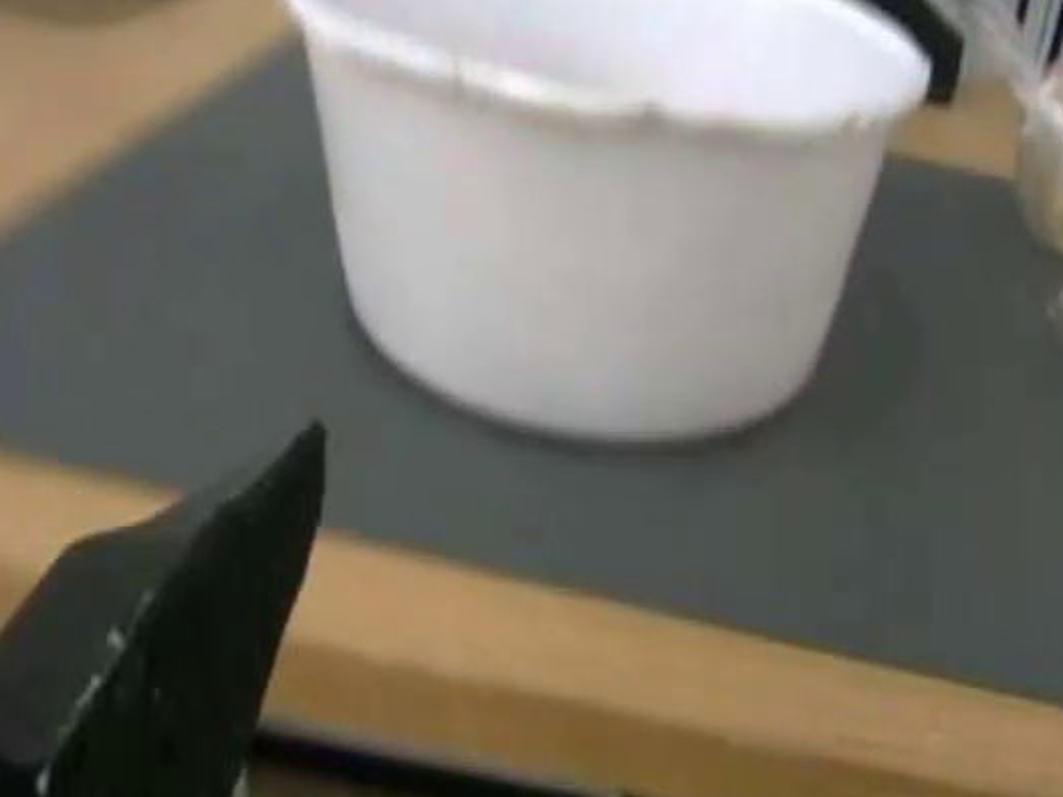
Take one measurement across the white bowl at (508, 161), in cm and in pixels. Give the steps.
Actual size ≈ 17.5 cm
Edges: (322, 120), (853, 238)
Size in pixels = √((853 − 322)² + (238 − 120)²) = 544 px
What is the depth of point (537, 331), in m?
0.307
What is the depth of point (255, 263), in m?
0.394
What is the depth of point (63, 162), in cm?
44.5
